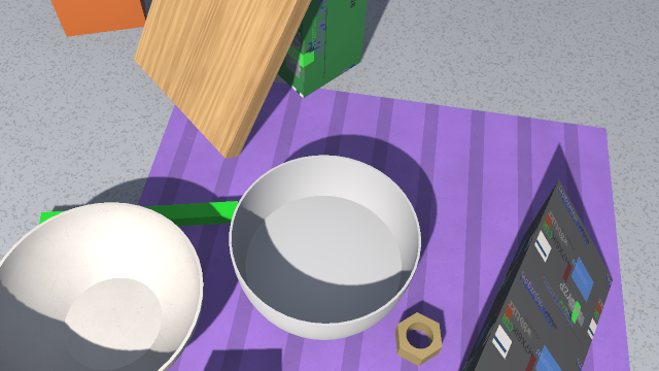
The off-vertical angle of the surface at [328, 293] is 90°.
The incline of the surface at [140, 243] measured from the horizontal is 50°.
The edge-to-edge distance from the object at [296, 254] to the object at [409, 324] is 0.009 metres.
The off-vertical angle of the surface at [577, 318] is 41°.
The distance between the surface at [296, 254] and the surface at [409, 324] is 0.087 metres.
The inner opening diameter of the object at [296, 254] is 0.113 metres.
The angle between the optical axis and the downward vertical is 32°.
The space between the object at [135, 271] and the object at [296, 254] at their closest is 0.018 metres.
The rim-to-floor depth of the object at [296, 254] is 0.040 metres.
